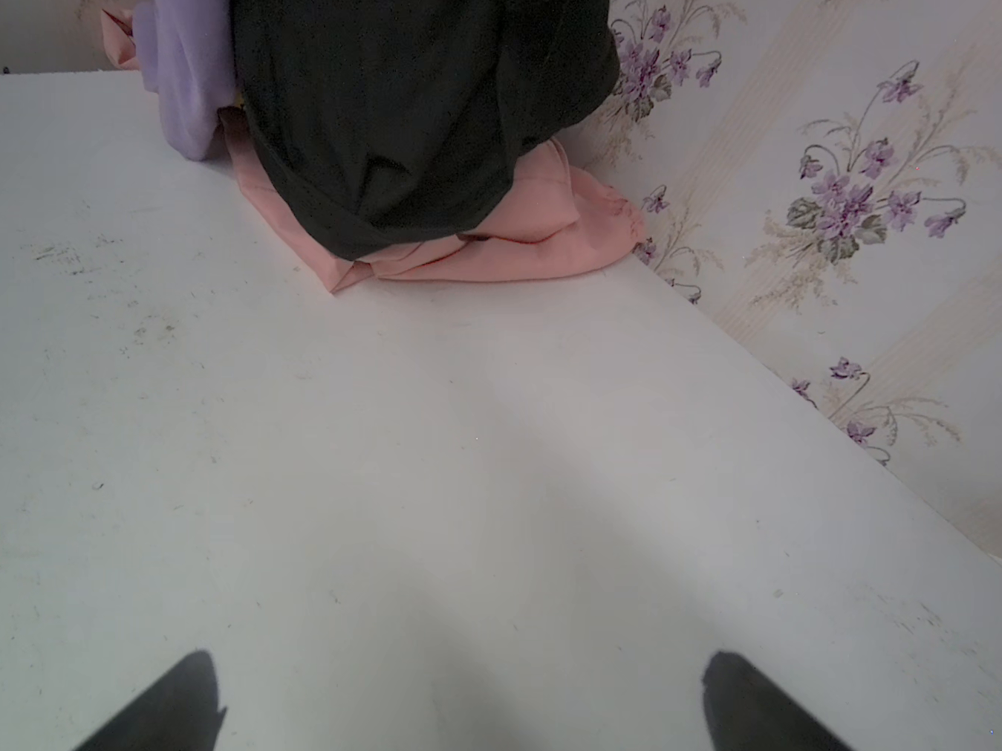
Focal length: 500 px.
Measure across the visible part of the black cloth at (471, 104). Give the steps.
Real span ≈ 23.5 cm
Endpoints: (244, 104), (597, 104)
Span in the image = 597 − 244 = 353 px
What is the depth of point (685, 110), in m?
0.46
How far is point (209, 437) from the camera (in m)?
0.26
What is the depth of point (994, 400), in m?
0.37
